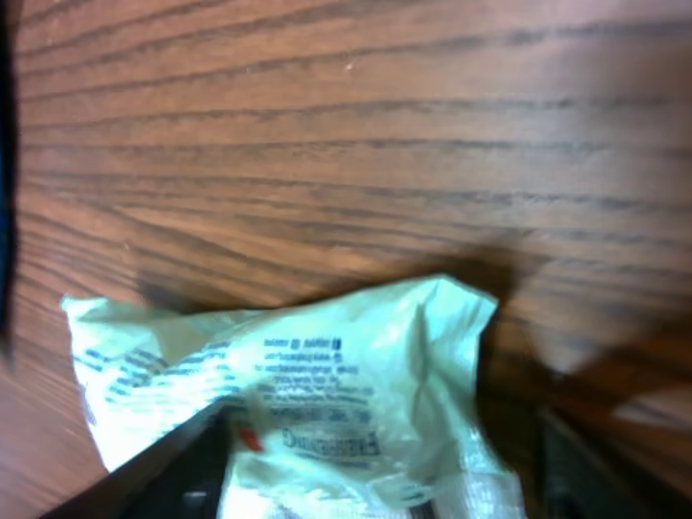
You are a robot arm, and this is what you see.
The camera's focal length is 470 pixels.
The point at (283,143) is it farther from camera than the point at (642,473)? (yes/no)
yes
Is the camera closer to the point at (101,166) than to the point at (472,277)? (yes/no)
no
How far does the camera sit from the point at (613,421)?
around 0.087 metres
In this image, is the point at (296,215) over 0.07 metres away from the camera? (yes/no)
yes
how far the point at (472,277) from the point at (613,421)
around 0.039 metres
